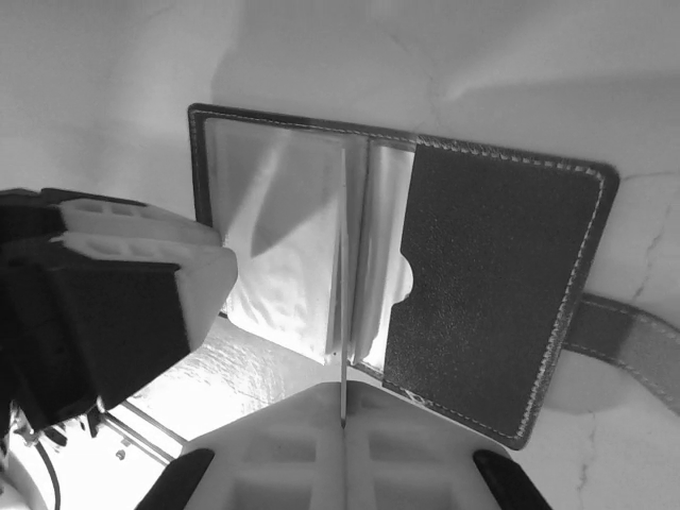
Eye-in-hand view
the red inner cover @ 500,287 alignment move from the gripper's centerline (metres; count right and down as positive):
(0.05, 0.00)
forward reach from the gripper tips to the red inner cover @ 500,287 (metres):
0.05
